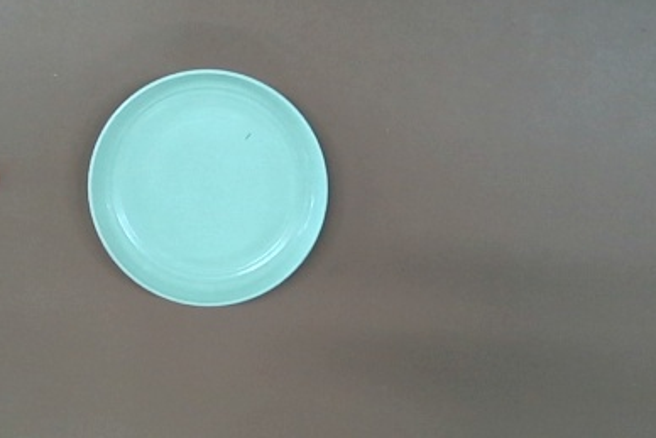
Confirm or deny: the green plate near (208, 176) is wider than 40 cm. No
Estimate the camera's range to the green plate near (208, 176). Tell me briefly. The green plate near (208, 176) is at a depth of 22.1 in.
